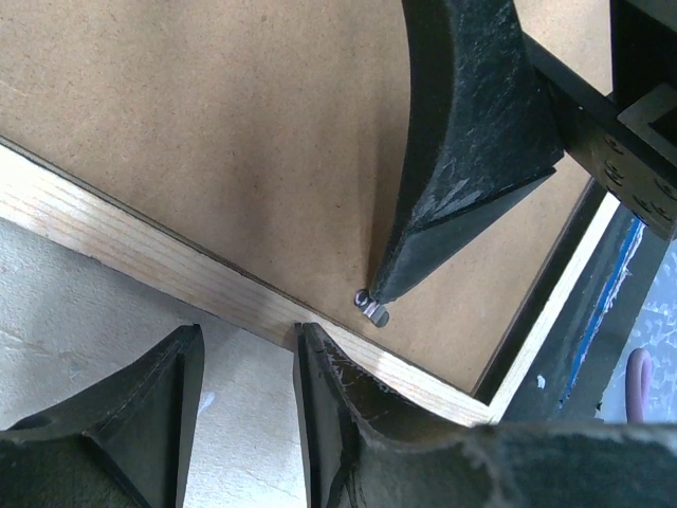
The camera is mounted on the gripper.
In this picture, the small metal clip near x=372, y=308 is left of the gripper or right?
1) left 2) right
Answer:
2
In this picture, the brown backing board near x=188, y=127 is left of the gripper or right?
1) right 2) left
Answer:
2
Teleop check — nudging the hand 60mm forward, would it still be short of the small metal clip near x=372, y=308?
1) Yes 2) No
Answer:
2
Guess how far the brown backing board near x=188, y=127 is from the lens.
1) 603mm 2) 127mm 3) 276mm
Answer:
2
